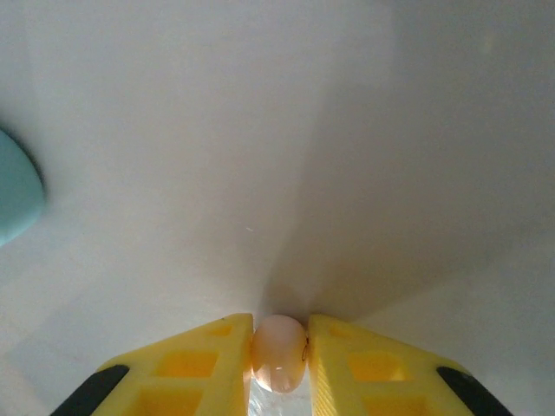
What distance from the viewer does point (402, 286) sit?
0.07m

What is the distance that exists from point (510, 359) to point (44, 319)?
0.608 ft

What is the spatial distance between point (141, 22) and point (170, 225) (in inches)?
1.92

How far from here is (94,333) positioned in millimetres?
147

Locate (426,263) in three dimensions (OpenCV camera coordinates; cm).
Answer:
(3.0, 1.1, 6.8)

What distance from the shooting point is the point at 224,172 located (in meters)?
0.08

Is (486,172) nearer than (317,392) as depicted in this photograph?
Yes

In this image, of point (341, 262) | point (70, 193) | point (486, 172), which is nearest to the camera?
point (486, 172)

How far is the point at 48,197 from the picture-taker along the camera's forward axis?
0.11m

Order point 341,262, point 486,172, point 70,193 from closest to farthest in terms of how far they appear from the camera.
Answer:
point 486,172
point 341,262
point 70,193

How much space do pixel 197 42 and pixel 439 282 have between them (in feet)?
0.22

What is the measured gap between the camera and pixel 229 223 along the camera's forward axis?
0.08 meters

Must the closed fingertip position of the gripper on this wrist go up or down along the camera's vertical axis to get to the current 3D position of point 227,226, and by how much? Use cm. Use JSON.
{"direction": "up", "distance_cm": 2.9}

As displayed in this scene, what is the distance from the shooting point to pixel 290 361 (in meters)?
0.08

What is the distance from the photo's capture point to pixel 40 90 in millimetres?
84

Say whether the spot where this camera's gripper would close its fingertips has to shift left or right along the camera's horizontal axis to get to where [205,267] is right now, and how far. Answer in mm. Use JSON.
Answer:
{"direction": "left", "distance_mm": 21}

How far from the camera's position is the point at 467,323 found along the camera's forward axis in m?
0.07

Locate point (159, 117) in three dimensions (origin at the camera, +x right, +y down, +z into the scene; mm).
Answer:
(-25, -20, 75)

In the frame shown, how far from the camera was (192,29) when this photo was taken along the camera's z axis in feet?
0.20

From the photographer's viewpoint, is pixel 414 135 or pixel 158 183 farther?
pixel 158 183

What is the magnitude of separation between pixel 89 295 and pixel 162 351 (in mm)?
79

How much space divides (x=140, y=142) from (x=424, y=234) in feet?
0.22

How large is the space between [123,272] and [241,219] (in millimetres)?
57

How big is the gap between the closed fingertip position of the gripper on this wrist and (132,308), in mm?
61

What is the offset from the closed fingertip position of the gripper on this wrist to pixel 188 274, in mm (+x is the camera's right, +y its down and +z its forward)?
(-27, -14, 6)

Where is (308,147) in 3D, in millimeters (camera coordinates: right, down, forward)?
(6, -11, 65)
